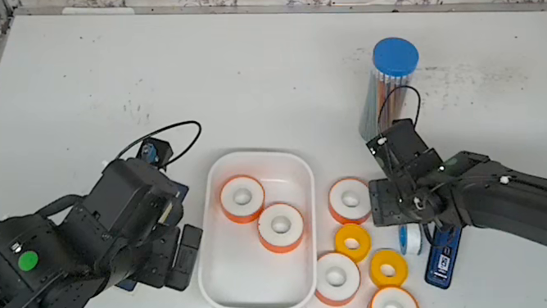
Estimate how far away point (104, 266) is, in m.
0.53
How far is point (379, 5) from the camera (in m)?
1.28
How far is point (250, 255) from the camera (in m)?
0.91
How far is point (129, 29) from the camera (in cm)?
124.0
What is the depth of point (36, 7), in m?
1.26
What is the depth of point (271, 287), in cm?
87.1
